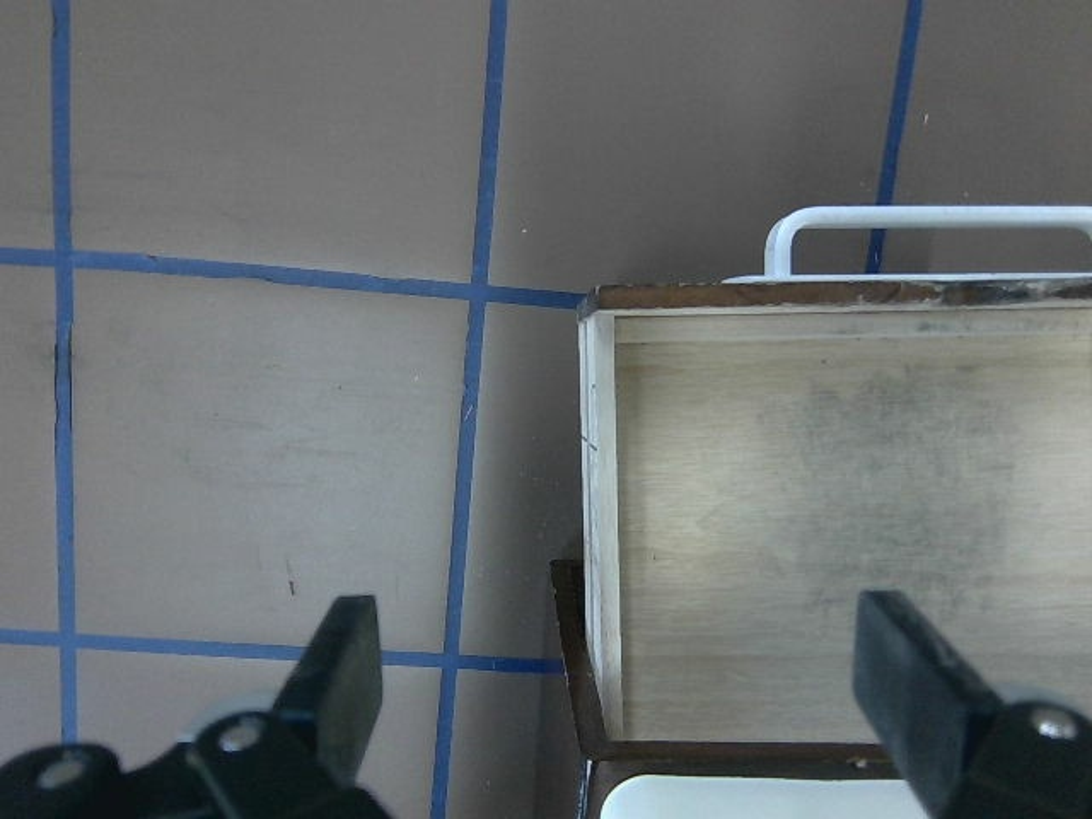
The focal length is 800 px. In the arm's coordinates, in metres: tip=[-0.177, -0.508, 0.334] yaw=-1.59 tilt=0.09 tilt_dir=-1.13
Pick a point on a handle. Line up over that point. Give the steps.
Handle: pixel (871, 217)
Spot straight below the gripper: (545, 382)
Gap right in the picture ≈ 0.135 m
Gap up in the picture ≈ 0.086 m
Picture right, in the arm's axes = (cos(yaw), sin(yaw)) = (cos(-1.59), sin(-1.59)) = (-0.019, -1.000)
Picture up, in the arm's axes = (-sin(yaw), cos(yaw)) = (1.000, -0.019)
Move = gap right × picture right + gap up × picture up = 0.135 × (-0.019, -1.000) + 0.086 × (1.000, -0.019) = (0.083, -0.137) m
Goal = tip + move = (-0.177, -0.508) + (0.083, -0.137) = (-0.094, -0.645) m
Length of the move = √(0.083² + (-0.137)²) = 0.160 m
Lined up before the move (within 0.02 m)? 0.160 ≥ 0.02, so no
